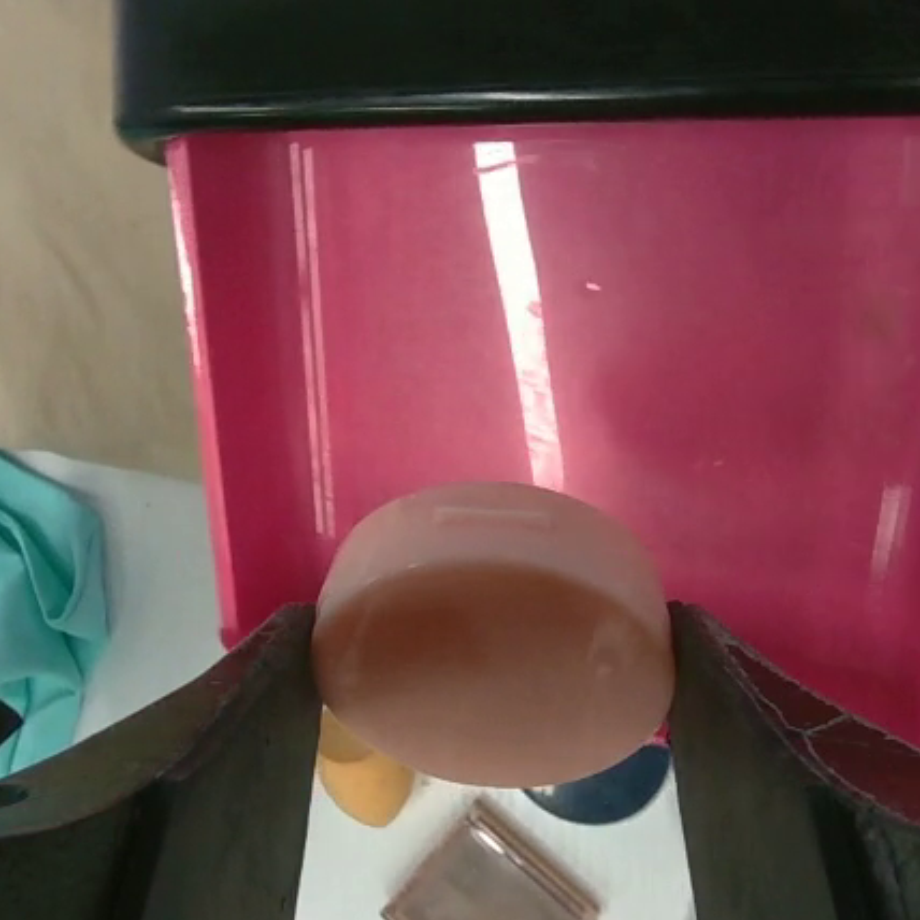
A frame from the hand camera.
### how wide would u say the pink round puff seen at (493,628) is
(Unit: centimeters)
5.1cm.

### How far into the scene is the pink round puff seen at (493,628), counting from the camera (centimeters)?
12.8cm.

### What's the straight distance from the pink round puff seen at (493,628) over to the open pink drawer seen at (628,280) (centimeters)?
10.7cm.

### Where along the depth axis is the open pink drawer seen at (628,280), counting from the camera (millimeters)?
206mm.

